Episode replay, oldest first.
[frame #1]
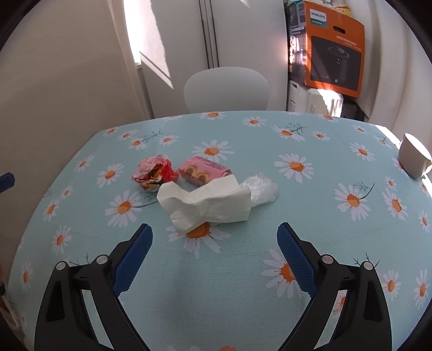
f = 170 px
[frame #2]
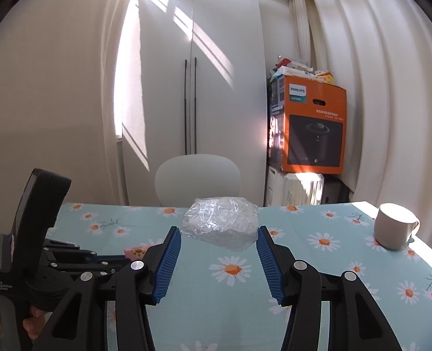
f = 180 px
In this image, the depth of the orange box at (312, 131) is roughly 0.86m.
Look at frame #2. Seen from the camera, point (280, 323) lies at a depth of 0.13m.
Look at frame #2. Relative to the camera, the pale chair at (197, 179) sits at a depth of 0.80m.
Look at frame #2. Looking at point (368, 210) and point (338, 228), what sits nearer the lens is point (338, 228).
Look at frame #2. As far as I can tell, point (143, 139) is 1.13m from the camera.
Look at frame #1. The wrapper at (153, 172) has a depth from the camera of 0.19m.
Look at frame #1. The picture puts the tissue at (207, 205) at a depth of 0.13m.
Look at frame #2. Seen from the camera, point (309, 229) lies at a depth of 0.32m.
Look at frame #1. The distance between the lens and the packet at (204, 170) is 0.19m.
